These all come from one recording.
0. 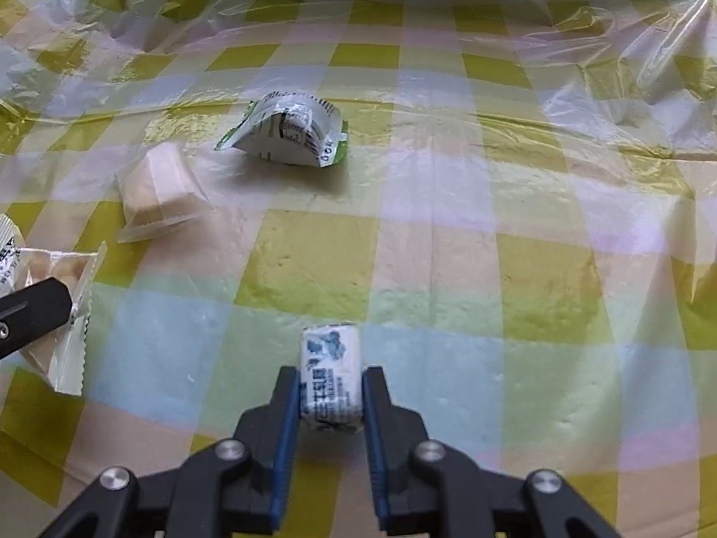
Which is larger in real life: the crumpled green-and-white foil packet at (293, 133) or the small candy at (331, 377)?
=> crumpled green-and-white foil packet
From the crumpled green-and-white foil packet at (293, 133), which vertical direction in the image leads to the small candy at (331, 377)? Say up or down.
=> down
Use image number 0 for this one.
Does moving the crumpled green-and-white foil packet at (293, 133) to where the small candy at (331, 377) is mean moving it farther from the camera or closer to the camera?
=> closer
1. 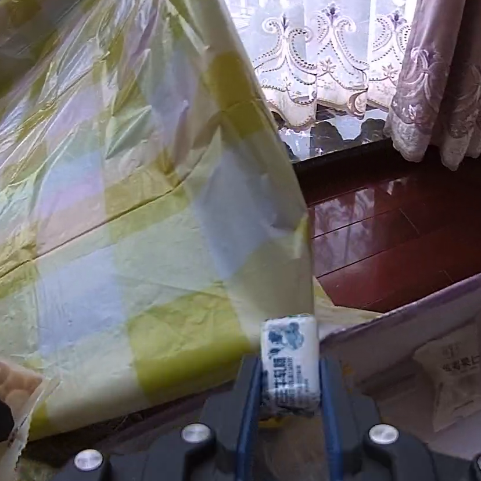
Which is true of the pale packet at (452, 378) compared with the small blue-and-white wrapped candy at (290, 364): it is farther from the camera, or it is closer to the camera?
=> farther
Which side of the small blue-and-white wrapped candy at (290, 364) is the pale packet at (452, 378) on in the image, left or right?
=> right
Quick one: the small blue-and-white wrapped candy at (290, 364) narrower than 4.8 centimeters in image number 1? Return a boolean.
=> True
